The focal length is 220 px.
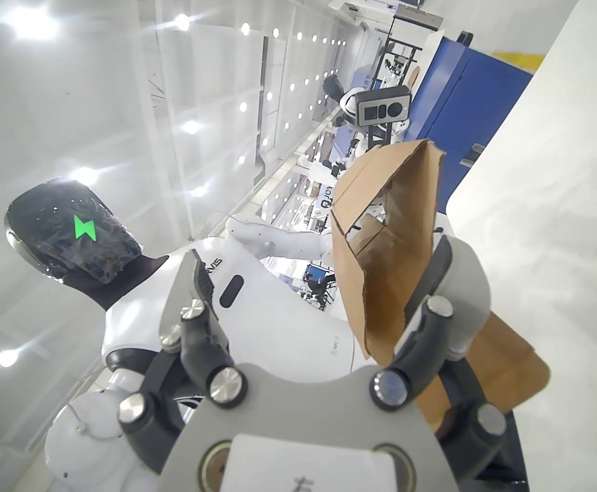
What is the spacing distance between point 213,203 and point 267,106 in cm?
269.0

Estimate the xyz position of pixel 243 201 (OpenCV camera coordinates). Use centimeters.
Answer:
(-162.5, -83.8, 572.3)

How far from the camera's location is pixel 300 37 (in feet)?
17.614

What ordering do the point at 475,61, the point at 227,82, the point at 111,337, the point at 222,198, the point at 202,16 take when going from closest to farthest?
1. the point at 111,337
2. the point at 475,61
3. the point at 202,16
4. the point at 227,82
5. the point at 222,198

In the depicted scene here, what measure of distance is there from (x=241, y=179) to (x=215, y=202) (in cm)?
92.6

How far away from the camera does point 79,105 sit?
233.6 centimetres

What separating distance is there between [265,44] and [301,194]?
11.604 ft

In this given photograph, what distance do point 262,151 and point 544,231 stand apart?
6.121m

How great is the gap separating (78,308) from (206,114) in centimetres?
365.9

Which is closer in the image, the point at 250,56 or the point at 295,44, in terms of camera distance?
the point at 250,56

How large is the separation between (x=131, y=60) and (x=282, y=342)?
401.0 cm

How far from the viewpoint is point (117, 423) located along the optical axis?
25.4 centimetres

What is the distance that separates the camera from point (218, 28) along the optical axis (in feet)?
11.474

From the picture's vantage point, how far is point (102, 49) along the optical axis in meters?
2.324

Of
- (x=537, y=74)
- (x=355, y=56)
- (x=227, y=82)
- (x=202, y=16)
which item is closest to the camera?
(x=537, y=74)

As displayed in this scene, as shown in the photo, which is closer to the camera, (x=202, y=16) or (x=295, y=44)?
(x=202, y=16)

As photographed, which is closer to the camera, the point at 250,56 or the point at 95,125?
the point at 95,125

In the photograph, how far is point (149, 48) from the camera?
2.759 m

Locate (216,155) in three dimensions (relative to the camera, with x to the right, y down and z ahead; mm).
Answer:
(-1831, -1590, 4433)

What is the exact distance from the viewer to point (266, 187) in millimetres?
6099

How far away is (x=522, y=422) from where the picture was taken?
281 millimetres

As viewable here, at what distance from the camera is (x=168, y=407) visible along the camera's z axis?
6.4cm

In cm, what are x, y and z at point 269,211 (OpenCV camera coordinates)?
(-98.6, -61.8, 608.3)
